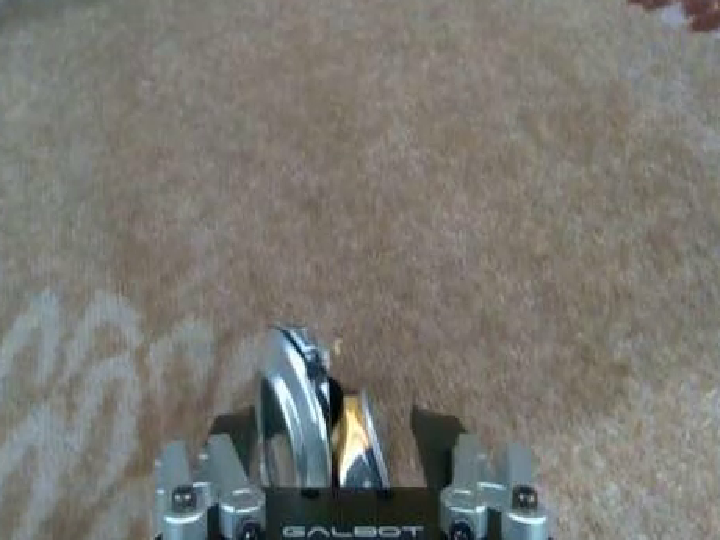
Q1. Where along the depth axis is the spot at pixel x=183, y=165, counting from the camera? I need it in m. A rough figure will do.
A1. about 0.32 m

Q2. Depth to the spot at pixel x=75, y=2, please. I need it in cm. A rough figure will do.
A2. about 42 cm

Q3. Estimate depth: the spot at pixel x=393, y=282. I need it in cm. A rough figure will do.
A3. about 27 cm

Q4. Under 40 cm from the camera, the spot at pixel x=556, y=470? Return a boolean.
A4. true

